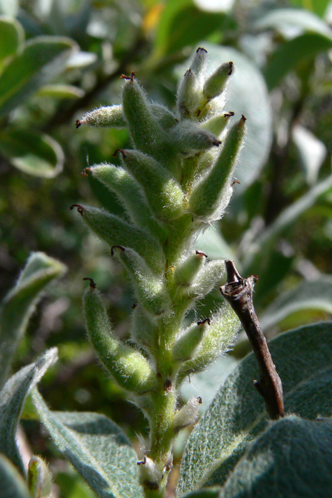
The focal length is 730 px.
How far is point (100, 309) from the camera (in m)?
0.055
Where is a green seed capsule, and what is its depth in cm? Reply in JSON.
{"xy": [115, 349], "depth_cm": 5.4}
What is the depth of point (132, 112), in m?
0.055
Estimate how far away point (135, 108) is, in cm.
5.5
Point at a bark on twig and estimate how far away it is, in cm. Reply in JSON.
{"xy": [255, 338], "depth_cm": 5.1}
